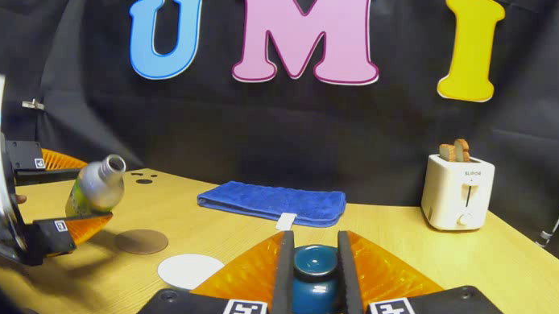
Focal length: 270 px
Compute the depth of the blue teacup lid at (x=315, y=270) in camera coordinates. Give it in m. roughly 0.111 m
What's the distance between the blue teacup lid at (x=315, y=270) and point (x=529, y=134), in m? roughly 0.584 m
For this image, determine the depth of the wooden table at (x=481, y=277). Give it in m. roughly 0.231 m
i need the depth for the white toaster at (x=459, y=193)
Give it in m. roughly 0.361 m
what is distance of the round brown coaster at (x=142, y=241) to the camera
Give it in m. roughly 0.384 m
Work out how far point (x=322, y=128) is from the camera's viewpoint. Give it in m. roughly 0.590 m
Checking: how far is the folded blue towel at (x=271, y=203) from my camera right now, in m? roughly 0.579 m
Find which of point (x=423, y=163) and point (x=159, y=99) lies farther from the camera. point (x=159, y=99)
